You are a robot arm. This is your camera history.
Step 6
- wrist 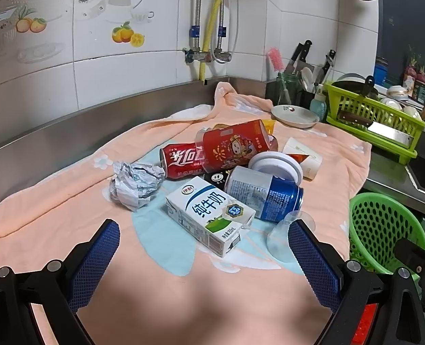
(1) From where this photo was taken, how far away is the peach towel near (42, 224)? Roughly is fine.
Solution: approx. 24 cm
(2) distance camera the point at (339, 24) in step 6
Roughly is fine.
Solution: approx. 63 cm
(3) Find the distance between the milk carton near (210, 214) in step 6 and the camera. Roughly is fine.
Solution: approx. 26 cm
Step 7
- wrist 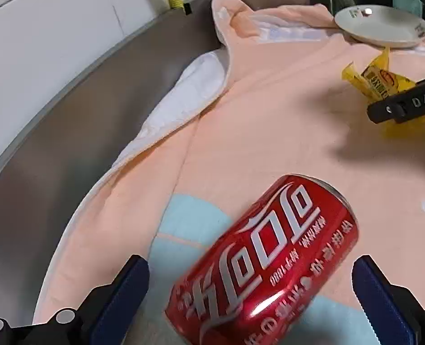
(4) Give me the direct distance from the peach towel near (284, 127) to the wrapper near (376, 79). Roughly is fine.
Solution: approx. 11 cm
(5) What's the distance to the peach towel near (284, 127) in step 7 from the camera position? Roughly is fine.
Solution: approx. 28 cm
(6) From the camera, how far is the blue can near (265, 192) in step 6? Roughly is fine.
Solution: approx. 28 cm
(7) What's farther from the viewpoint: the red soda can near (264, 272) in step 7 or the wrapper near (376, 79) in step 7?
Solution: the wrapper
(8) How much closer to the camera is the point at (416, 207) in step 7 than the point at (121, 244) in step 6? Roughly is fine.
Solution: 8 cm
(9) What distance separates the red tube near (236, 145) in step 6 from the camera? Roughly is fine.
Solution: approx. 34 cm
